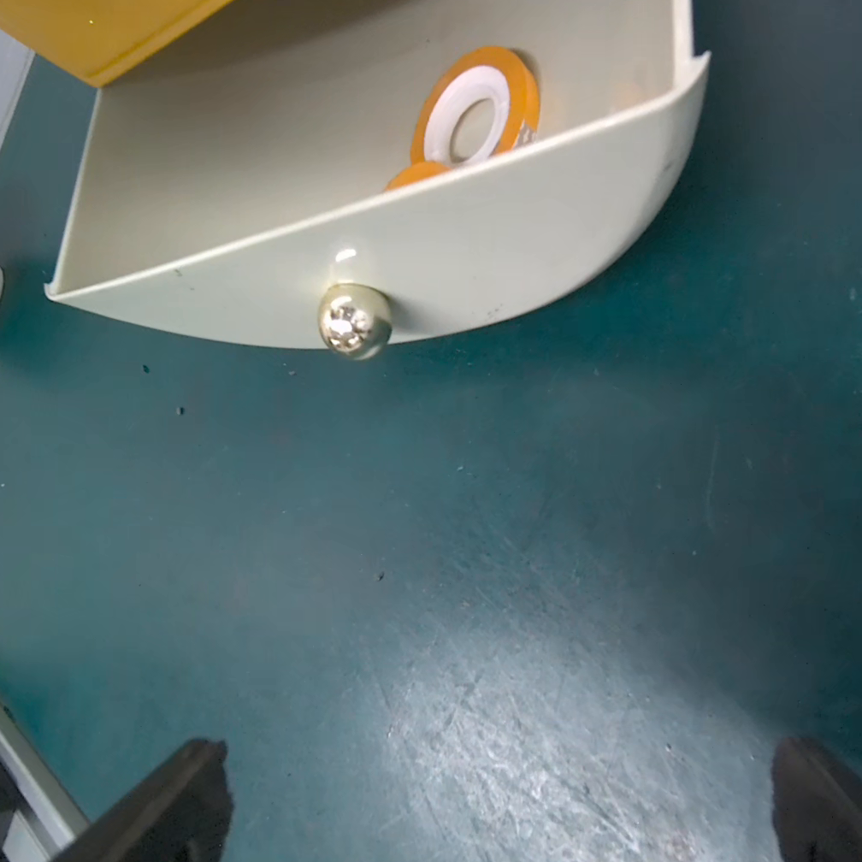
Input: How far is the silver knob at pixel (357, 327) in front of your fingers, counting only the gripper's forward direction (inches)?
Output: ~4.4 in
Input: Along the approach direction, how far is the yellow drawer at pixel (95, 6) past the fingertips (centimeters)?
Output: ~16.3 cm
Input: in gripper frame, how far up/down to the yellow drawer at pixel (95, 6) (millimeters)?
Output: up 126 mm
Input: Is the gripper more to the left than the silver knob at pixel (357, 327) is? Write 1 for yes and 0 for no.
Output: 0
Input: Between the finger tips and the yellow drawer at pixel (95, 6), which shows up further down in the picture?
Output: the finger tips
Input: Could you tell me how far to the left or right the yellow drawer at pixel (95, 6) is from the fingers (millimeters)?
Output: left 130 mm
